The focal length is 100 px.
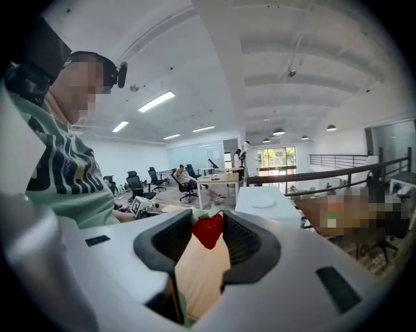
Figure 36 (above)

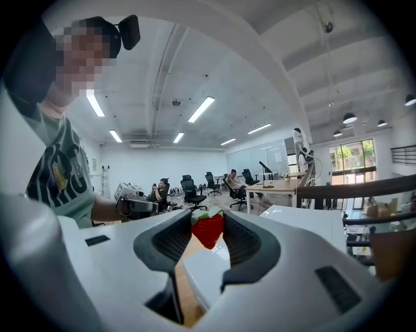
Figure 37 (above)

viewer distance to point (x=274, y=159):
14.8 feet
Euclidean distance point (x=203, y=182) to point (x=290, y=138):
18.0 feet
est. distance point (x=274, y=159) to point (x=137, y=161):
24.0 feet
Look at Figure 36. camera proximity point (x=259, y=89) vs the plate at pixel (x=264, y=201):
the plate at pixel (x=264, y=201)
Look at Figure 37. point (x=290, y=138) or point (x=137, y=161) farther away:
point (x=137, y=161)
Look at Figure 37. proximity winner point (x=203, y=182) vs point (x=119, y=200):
point (x=119, y=200)
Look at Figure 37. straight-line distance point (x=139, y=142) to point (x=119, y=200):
18.1 feet
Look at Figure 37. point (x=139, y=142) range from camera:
14.6 feet
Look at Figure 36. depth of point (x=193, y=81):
8.0 feet
